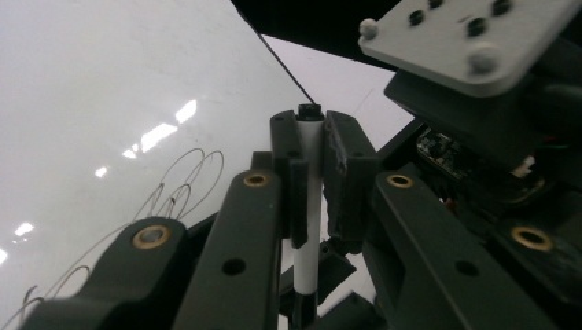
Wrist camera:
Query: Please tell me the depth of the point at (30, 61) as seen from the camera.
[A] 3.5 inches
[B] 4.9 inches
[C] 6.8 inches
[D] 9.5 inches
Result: C
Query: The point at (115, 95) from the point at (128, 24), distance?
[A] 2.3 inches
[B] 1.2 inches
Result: A
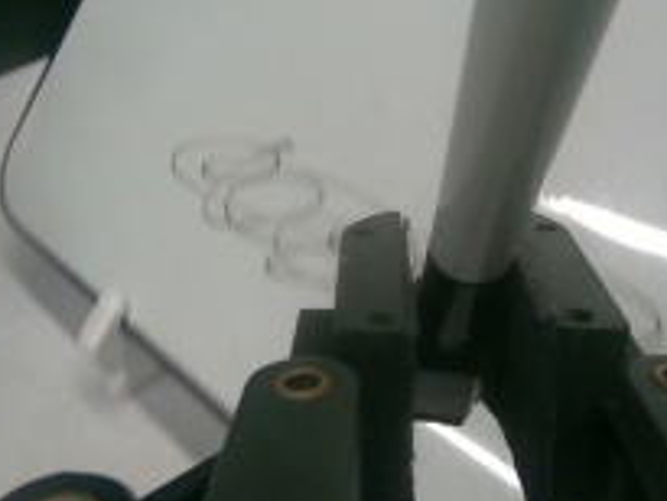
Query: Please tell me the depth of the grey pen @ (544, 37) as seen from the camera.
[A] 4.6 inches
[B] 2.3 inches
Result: B
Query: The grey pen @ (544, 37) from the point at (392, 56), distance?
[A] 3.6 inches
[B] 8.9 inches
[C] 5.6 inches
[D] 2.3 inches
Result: C
